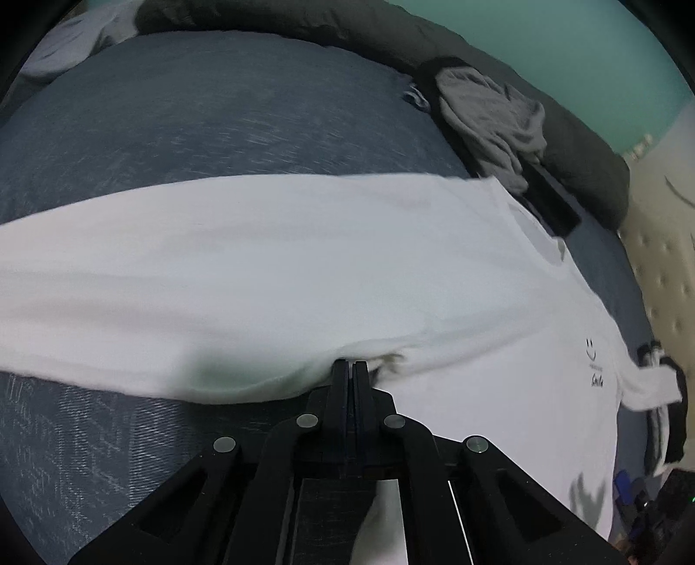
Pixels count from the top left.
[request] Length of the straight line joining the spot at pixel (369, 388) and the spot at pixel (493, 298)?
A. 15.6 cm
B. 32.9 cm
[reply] A. 15.6 cm
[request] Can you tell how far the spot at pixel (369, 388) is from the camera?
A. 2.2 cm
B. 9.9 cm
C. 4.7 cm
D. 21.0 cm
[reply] B. 9.9 cm
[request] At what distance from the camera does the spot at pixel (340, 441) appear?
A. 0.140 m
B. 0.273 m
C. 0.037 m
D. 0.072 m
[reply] D. 0.072 m
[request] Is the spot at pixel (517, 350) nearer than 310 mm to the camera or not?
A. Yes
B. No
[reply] A. Yes
